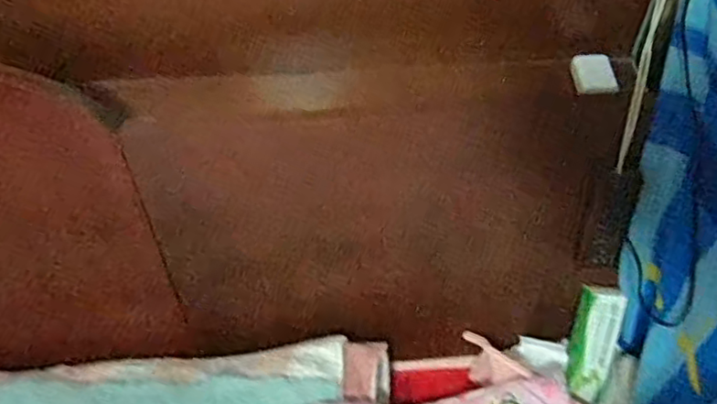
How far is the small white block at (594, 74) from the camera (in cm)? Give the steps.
Endpoints: (570, 76), (616, 76)
True size ≈ 4.9 cm
Size in the image = 616 - 570 = 46 px
Focal length ≈ 610 px
Distance from the camera = focal length · true size / size in the image = 610 · 4.9 / 46 = 65.0 cm
